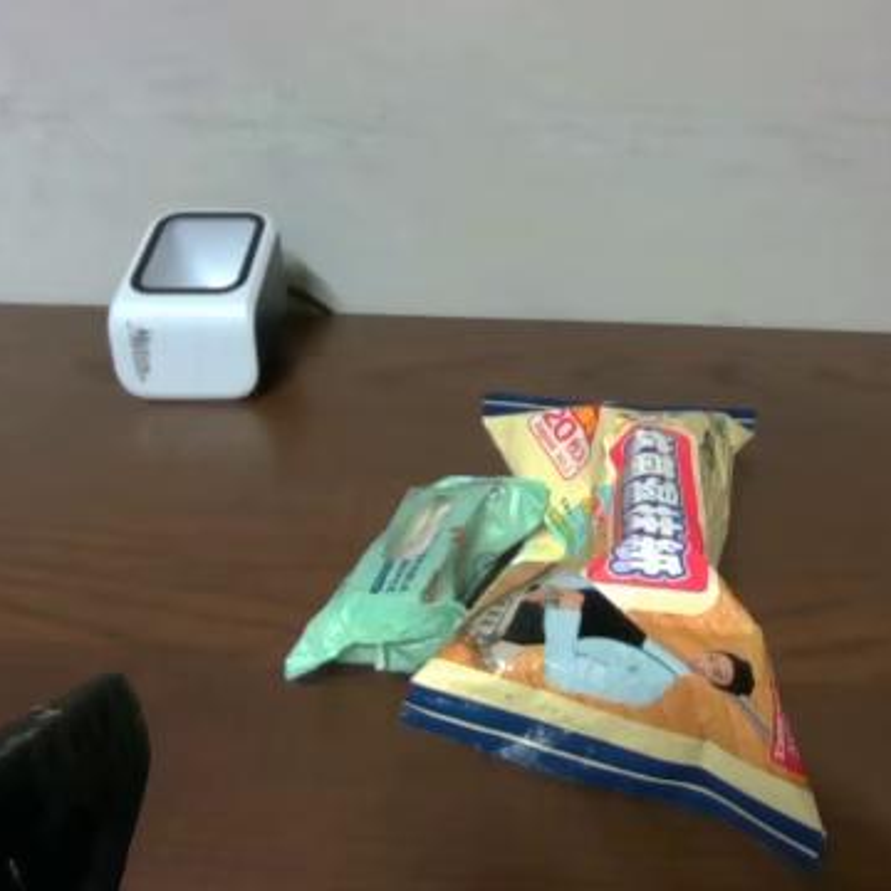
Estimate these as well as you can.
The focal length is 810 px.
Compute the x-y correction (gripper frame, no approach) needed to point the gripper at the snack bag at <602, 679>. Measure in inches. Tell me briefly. It's 0.8in to the right and 4.3in down.
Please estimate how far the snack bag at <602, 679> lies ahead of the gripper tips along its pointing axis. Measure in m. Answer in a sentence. The approach-axis offset between the TCP and the snack bag at <602, 679> is 0.136m.
